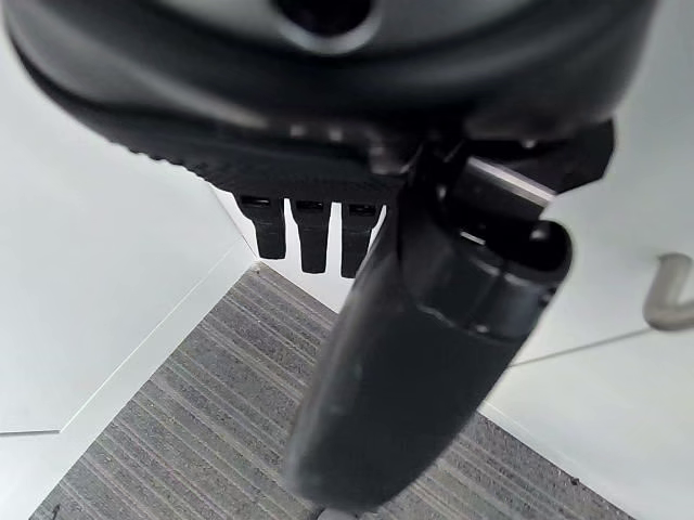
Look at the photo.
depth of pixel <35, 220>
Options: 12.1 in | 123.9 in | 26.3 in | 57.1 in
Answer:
12.1 in
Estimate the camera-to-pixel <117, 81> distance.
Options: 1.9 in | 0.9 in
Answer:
1.9 in
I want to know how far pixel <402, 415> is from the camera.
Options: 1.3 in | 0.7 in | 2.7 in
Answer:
2.7 in
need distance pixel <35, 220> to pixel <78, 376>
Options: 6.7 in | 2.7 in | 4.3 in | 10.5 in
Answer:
10.5 in
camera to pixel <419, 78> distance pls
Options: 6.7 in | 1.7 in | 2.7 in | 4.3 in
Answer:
1.7 in
